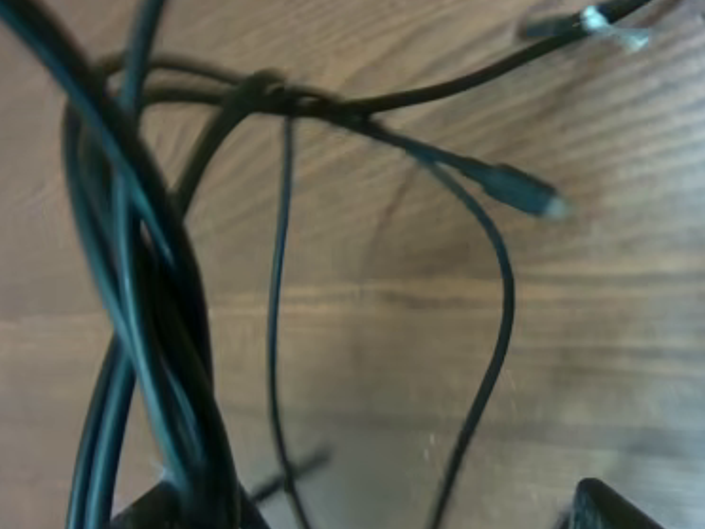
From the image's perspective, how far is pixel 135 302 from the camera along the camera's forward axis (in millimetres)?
91

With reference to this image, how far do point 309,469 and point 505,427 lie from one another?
14.5 cm

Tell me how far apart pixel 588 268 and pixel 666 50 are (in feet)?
0.294

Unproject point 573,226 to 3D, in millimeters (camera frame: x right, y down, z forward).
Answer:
(95, -16, 257)

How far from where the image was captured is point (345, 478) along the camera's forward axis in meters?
0.362

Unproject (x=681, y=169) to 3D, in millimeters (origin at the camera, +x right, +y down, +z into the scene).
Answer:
(126, -36, 227)

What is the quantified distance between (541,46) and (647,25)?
43mm

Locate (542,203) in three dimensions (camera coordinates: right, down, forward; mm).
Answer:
(84, -26, 264)

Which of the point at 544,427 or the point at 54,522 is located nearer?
the point at 544,427

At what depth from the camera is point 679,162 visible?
0.227 m

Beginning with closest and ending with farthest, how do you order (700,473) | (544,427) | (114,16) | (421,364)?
(700,473)
(544,427)
(421,364)
(114,16)

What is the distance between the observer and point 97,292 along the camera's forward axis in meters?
0.523

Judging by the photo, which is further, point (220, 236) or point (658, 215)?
point (220, 236)

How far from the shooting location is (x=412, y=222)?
311 millimetres

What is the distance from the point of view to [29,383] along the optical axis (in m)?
0.632

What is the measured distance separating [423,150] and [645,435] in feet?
0.538

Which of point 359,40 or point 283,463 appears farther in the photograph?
point 283,463

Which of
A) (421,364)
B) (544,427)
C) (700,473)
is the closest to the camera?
(700,473)

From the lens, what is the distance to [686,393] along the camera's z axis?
0.233m

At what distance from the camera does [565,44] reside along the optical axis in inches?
9.87

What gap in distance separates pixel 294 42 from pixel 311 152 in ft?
0.202

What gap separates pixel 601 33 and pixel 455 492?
0.227 meters

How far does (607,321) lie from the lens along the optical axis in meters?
0.251
